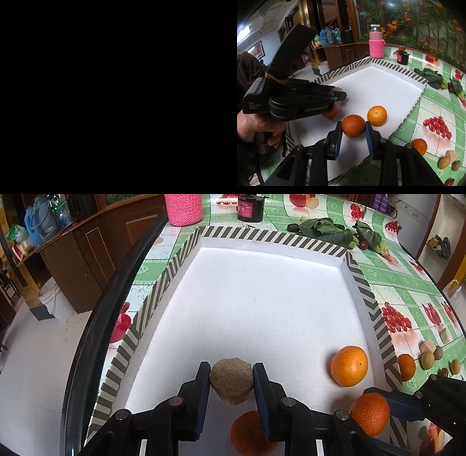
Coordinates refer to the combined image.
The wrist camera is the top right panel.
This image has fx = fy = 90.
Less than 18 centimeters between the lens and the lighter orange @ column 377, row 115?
Yes

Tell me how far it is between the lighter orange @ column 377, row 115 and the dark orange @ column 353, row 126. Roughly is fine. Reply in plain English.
It comes to 4 centimeters.

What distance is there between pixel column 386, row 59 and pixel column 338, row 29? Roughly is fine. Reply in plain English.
135 centimeters

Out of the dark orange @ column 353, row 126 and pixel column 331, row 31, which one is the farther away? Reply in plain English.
Pixel column 331, row 31 is deeper.

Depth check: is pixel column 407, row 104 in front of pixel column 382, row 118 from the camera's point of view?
No

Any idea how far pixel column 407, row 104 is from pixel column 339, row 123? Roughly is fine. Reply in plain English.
It's about 15 centimeters.

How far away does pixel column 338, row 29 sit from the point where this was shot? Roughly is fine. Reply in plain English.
116 centimeters, roughly.

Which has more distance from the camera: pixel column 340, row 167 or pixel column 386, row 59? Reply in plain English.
Pixel column 386, row 59 is deeper.

